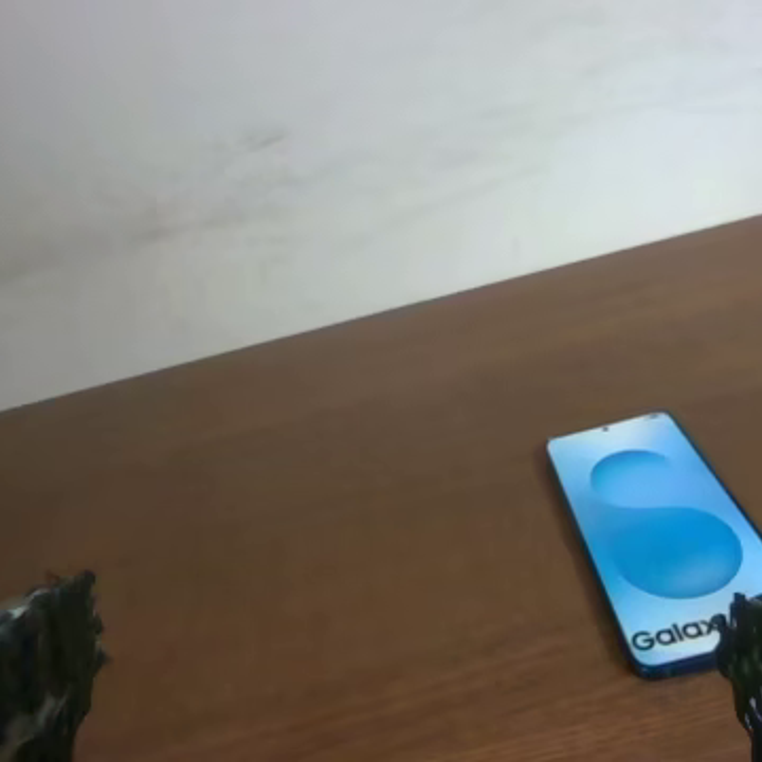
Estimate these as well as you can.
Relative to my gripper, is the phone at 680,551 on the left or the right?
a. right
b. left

a.

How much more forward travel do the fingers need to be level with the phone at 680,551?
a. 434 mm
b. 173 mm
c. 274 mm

b.

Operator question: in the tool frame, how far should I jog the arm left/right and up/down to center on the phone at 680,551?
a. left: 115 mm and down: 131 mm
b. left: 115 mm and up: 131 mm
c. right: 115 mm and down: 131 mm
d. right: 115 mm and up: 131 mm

c.

